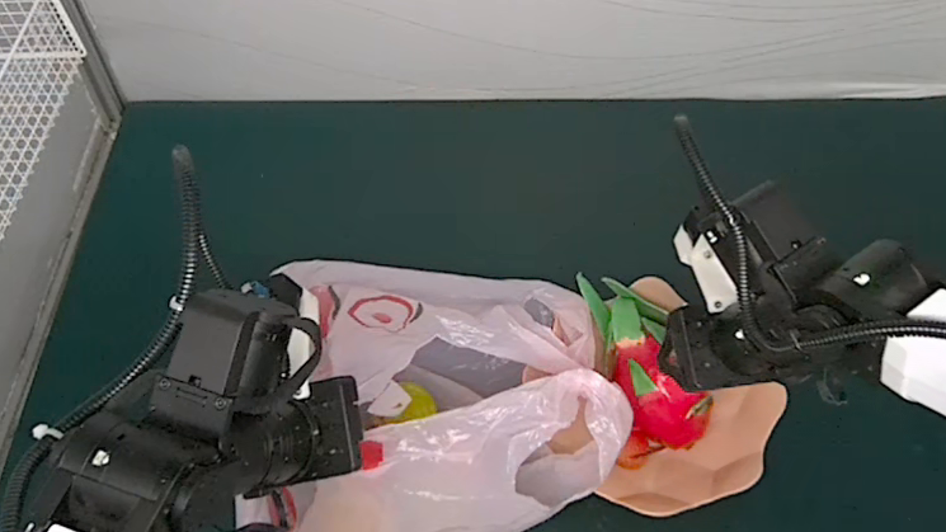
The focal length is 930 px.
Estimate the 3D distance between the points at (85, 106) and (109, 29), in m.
0.119
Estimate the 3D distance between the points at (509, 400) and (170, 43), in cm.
75.2
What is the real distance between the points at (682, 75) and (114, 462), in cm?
93.1
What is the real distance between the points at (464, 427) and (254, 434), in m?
0.182
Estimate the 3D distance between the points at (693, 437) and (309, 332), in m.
0.468
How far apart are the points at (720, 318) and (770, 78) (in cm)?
60.0
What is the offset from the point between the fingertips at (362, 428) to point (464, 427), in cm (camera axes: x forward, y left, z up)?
-2.9, -8.3, 0.9
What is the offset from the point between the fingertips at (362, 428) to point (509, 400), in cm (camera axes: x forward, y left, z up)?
-2.8, -11.8, 2.9
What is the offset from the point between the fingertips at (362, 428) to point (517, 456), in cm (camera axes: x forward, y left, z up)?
-4.1, -12.4, -1.0
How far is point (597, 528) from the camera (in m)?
0.884
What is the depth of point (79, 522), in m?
0.467
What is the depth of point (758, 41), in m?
1.222
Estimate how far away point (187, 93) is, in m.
1.255
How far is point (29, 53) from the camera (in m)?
0.745
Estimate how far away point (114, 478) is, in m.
0.479
